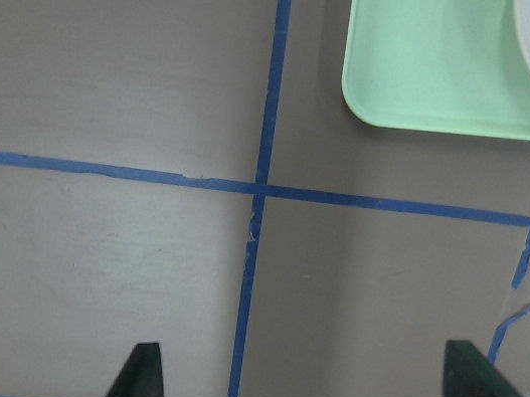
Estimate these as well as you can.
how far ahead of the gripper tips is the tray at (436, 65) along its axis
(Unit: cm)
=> Approx. 23.3cm
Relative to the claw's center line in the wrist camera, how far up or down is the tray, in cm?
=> Up 12.7cm
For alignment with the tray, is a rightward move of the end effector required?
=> Yes
